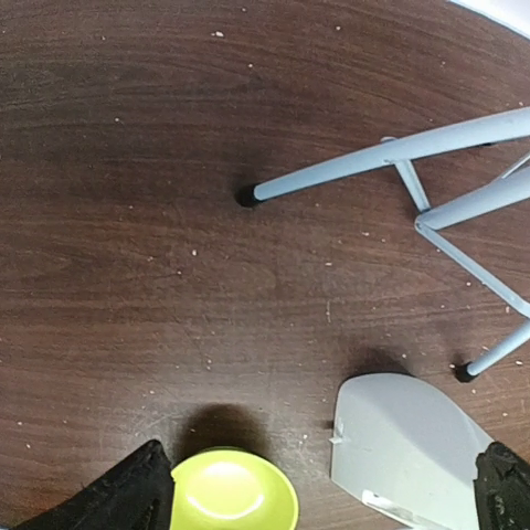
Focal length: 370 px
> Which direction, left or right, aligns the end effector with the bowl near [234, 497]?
Compared with the jaws, the bowl near [234, 497] is off to the left.
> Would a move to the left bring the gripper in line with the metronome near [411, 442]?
nope
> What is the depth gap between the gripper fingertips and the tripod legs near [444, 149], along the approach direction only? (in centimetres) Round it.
The axial distance from the jaws to the tripod legs near [444, 149] is 13cm.
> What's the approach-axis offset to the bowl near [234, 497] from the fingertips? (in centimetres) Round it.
The approach-axis offset between the TCP and the bowl near [234, 497] is 12cm.
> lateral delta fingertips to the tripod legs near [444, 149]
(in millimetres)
With respect to the gripper tips, the lateral displacement of the tripod legs near [444, 149] is 63mm right.
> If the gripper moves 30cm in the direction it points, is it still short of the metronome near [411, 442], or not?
nope
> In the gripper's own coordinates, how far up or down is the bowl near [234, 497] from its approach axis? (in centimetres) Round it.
The up/down offset of the bowl near [234, 497] from the tool axis, in the gripper's frame, is 21cm down.
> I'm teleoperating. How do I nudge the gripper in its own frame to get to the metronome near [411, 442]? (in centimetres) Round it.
The fingertips will meet the metronome near [411, 442] after a gripper-frame move of 6cm right, 11cm down and 10cm forward.
